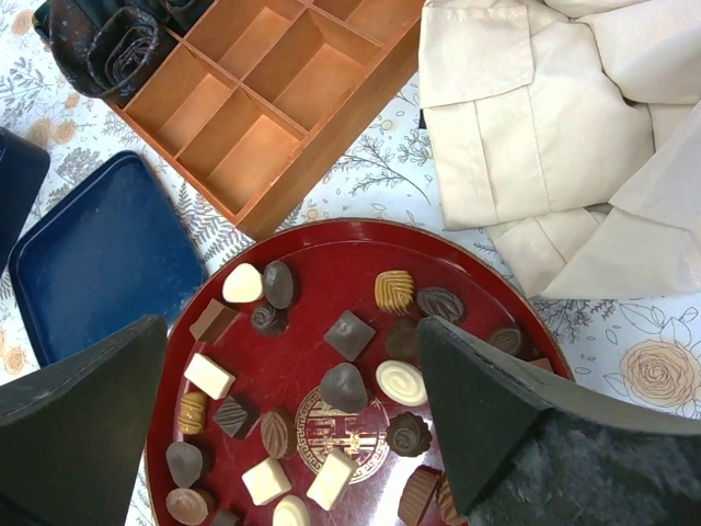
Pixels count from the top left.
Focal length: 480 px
Estimate depth: the blue lid. Measure in centimeters.
=> 44.9 centimeters.
The blue lid, relative to the gripper: left side or right side?
=> Left.
Would the cream cloth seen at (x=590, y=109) remain out ahead of the end effector after it moves 10 centimeters forward?
=> Yes.
Which direction and how far sideways to align the fingertips with the cream cloth? Measure in centimeters.
=> 18.0 centimeters to the right.
Along the tool's pointing axis, how far past the tip is the round red plate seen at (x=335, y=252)? Measure in centimeters.
=> 16.2 centimeters.
Does aligning the hand with the round red plate involve moving right?
=> Yes.
From the jaws, how far left or right is the wooden box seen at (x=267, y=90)? Measure in centimeters.
=> 2.2 centimeters to the left.
